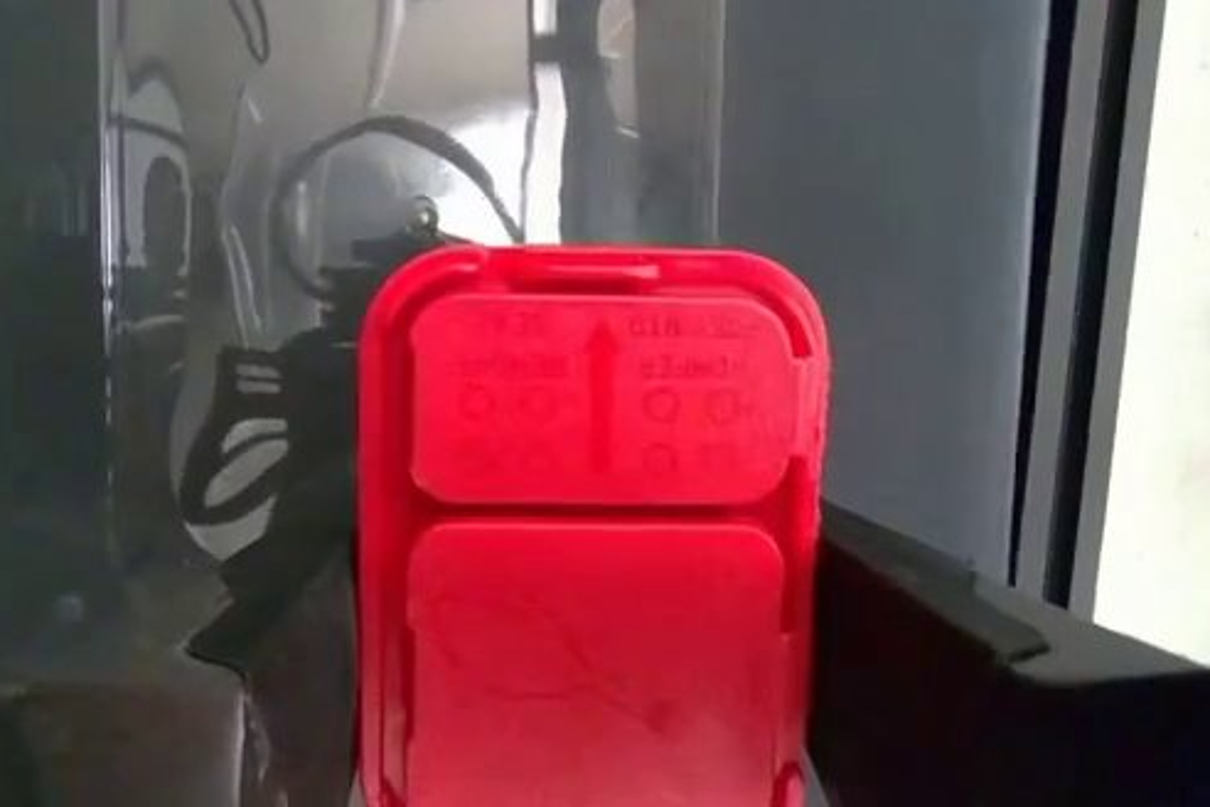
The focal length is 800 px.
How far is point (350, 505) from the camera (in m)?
0.09
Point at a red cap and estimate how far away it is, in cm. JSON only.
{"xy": [589, 540], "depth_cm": 7.3}
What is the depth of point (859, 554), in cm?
8.0
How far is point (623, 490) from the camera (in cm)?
7.3
